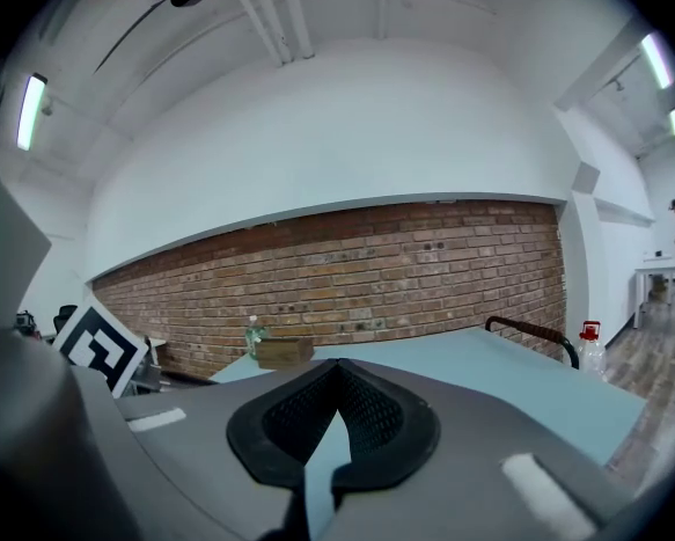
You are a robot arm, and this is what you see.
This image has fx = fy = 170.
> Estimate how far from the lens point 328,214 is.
858 millimetres
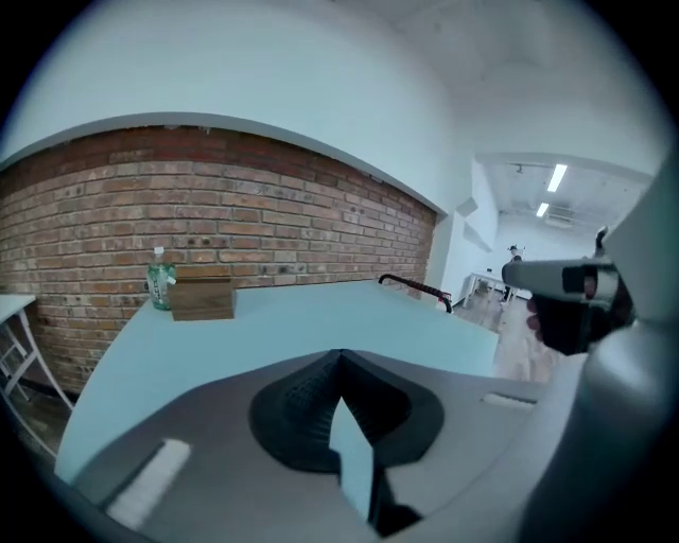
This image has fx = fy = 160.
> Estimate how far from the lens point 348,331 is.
468 millimetres
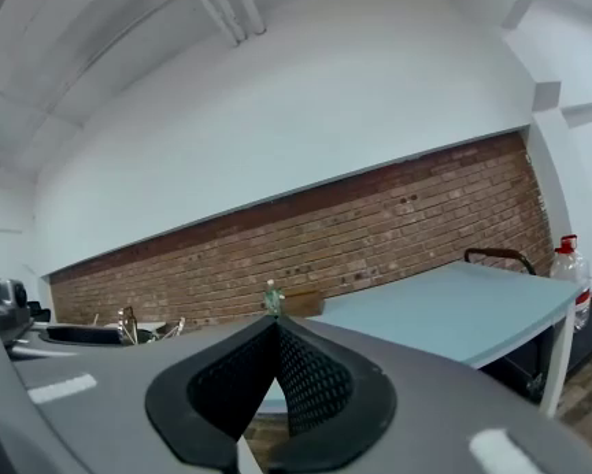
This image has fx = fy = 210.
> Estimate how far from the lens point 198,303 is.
1335 millimetres
